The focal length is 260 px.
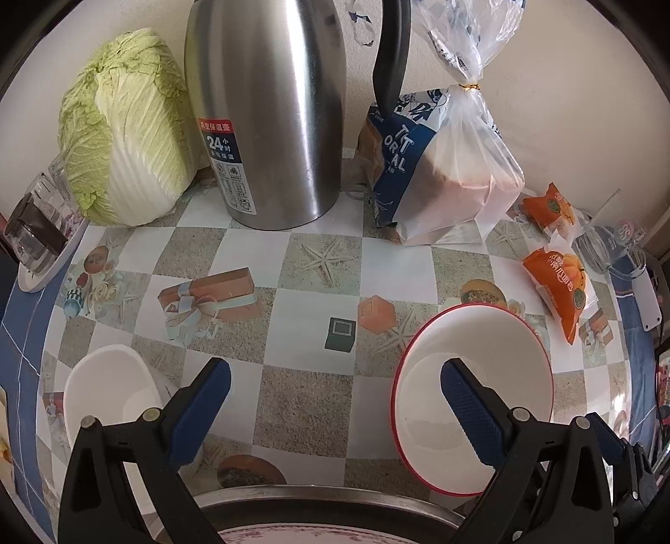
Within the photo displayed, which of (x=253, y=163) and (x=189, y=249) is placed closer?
(x=253, y=163)

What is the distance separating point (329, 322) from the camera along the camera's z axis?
194 mm

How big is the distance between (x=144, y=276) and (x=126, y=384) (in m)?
0.109

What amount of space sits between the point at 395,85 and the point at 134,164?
0.689ft

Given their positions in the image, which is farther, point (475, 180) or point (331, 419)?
point (331, 419)

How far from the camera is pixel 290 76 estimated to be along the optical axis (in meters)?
0.120

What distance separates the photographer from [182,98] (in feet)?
0.510

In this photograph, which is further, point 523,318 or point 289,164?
point 523,318

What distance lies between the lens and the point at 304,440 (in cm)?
15.5

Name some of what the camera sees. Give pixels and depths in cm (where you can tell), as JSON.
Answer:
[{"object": "bagged bread loaf", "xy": [440, 167], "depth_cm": 14.0}, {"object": "steel thermos jug", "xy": [267, 112], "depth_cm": 13.6}, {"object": "cabbage", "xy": [121, 129]}, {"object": "red-rimmed white bowl", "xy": [498, 368], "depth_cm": 15.0}, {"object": "plain white bowl", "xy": [113, 393]}, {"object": "glass", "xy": [37, 234]}]

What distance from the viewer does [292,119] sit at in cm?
14.6

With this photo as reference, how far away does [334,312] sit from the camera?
19.8 centimetres

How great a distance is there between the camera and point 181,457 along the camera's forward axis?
57mm

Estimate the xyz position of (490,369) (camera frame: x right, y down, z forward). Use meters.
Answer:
(0.114, 0.060, 0.155)

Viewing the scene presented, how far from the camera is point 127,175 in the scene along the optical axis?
0.154 metres

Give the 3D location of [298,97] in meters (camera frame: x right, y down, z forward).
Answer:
(-0.023, -0.125, 0.134)

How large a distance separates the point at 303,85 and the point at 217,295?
17.6 cm

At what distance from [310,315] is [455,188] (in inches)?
5.46
